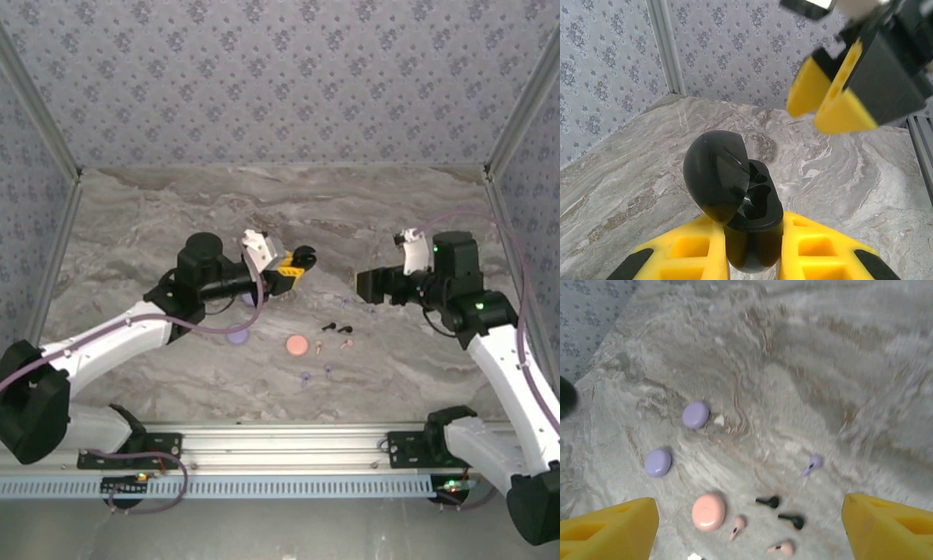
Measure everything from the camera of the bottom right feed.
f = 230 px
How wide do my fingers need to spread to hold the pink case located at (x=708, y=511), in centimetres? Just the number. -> 4.8
